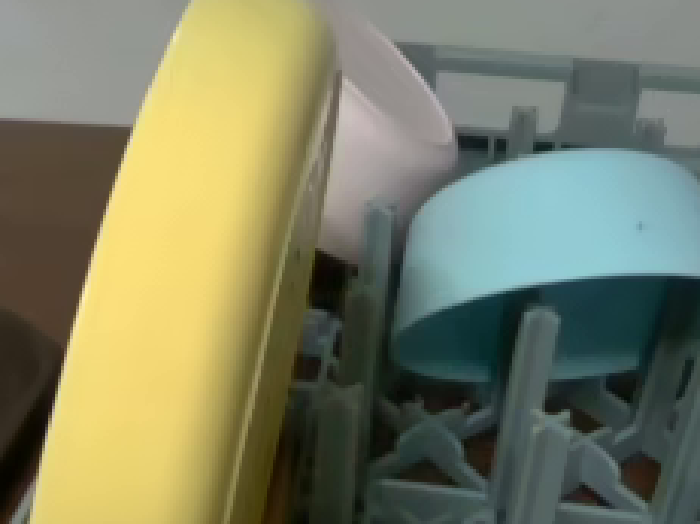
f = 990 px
- Which is closer to where the photo was taken from, the surface at (625, 425) or the surface at (231, 183)?
= surface at (231, 183)
- How far away does the surface at (577, 258) sit from the point where this was shot? In cm, please.
= 27.9
- please estimate depth for the surface at (153, 440)
In cm, please.
= 12.5
- How long would a straight line from the surface at (153, 440) to the surface at (231, 183) be? In cm, please.
= 3.7
